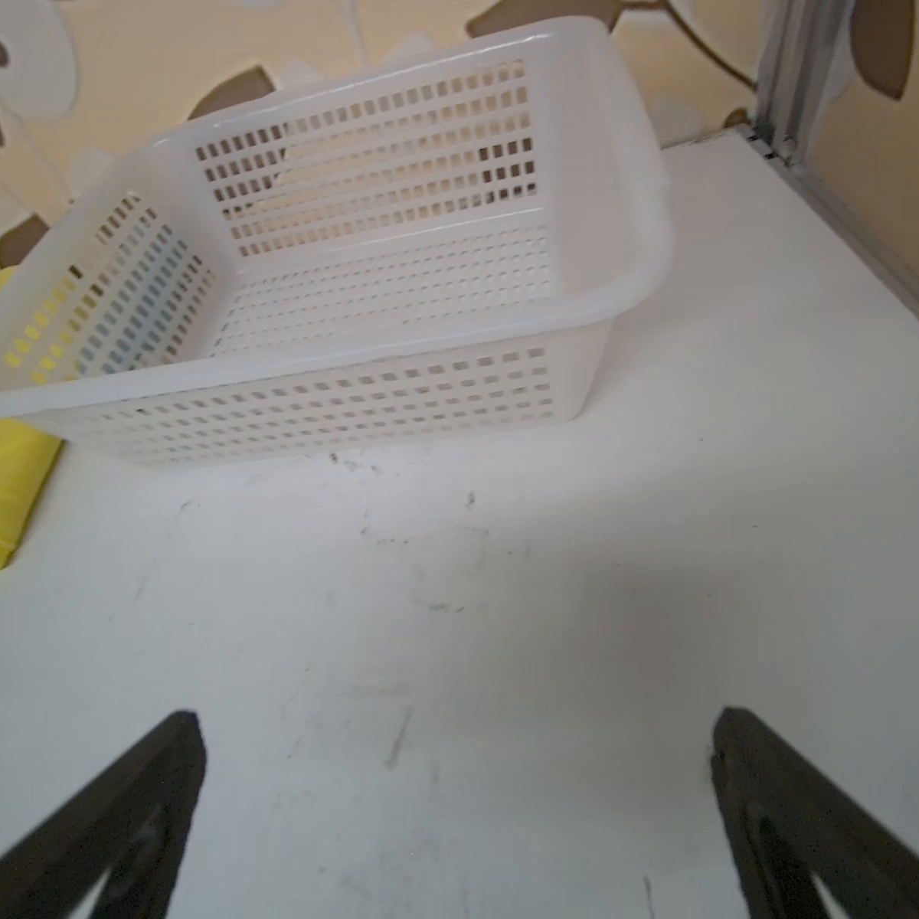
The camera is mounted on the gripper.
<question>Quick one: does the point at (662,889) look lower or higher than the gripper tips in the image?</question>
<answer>lower</answer>
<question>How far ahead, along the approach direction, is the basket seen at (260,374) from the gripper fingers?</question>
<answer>~14.6cm</answer>
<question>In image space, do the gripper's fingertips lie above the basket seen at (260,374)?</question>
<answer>no</answer>
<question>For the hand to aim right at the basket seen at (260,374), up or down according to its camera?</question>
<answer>up</answer>
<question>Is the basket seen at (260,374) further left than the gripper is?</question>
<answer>yes</answer>
